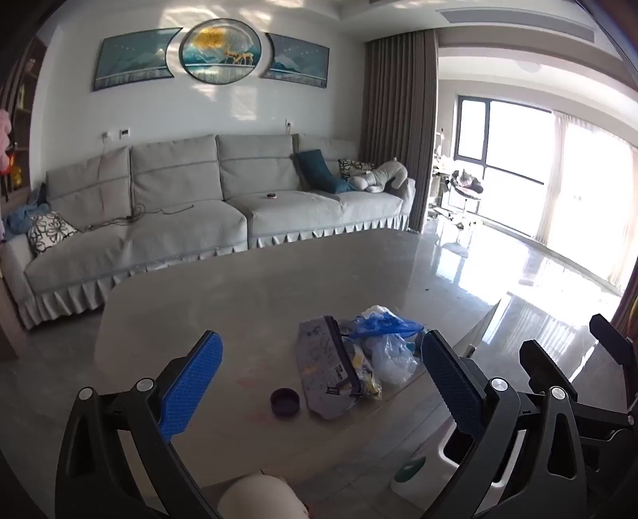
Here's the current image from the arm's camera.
depth of point column 177, row 238
A: 115.2 centimeters
B: 201.7 centimeters
A: 115.2 centimeters
How far apart, point to point, are point column 325, row 171 and point column 177, row 238?
A: 142.7 centimeters
B: 54.0 centimeters
C: 33.2 centimeters
D: 87.8 centimeters
A: 142.7 centimeters
Tell me if point column 278, row 369 is nearer to the camera than 70 centimeters.
A: Yes
B: No
A: Yes
how about point column 375, row 71, is it farther than 140 centimeters from the camera
A: No
B: Yes
B: Yes
I wonder if point column 325, row 171 is further away from the camera than point column 272, row 431.
A: Yes
B: No
A: Yes
